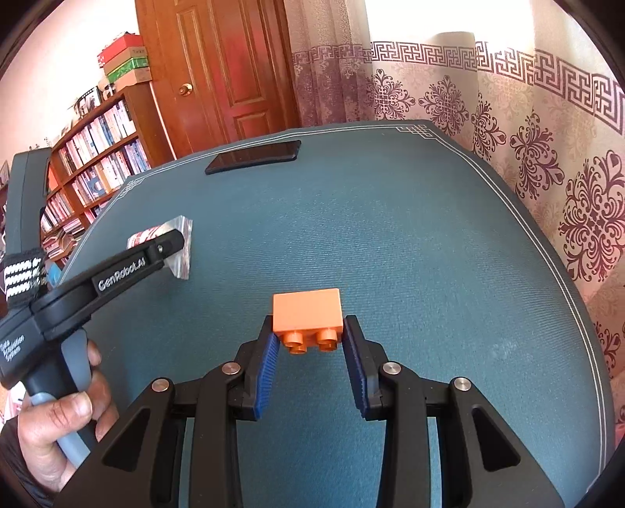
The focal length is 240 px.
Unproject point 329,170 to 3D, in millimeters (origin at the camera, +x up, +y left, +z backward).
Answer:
(123, -29, -307)

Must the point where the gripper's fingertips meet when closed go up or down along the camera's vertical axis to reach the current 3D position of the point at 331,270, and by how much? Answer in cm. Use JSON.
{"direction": "up", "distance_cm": 2.9}

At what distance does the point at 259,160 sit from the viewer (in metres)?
0.355

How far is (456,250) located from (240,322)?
190 mm

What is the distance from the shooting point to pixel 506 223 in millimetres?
195

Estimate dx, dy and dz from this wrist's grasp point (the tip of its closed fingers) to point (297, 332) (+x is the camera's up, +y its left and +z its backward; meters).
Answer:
(0.004, 0.006, 0.025)

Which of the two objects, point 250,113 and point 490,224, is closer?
point 490,224

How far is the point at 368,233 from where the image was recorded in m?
0.213

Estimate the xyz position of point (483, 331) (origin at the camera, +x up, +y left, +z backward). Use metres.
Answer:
(-0.050, -0.124, -0.131)

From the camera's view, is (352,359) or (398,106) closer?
(352,359)

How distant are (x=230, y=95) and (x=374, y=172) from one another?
1.121 metres

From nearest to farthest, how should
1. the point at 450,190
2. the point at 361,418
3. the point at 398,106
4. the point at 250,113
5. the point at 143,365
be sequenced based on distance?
the point at 361,418, the point at 143,365, the point at 450,190, the point at 398,106, the point at 250,113

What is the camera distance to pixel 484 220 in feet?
0.665

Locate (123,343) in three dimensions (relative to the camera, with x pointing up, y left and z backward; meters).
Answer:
(-0.078, 0.176, -0.167)

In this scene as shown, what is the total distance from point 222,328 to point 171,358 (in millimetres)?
51

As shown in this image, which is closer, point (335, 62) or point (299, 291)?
point (299, 291)

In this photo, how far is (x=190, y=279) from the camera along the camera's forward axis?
0.209 metres

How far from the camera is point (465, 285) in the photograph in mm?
159

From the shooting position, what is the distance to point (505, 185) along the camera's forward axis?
237 millimetres

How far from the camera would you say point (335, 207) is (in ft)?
0.812

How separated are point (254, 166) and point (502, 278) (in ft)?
1.189

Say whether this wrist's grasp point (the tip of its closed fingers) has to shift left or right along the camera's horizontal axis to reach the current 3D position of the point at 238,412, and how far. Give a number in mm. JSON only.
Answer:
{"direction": "left", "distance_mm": 23}

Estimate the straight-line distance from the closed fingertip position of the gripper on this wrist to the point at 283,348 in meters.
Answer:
0.037

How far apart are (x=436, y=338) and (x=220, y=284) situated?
177 millimetres

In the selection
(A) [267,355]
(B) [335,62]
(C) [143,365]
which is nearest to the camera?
(A) [267,355]

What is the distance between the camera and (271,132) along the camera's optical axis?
1.149 meters
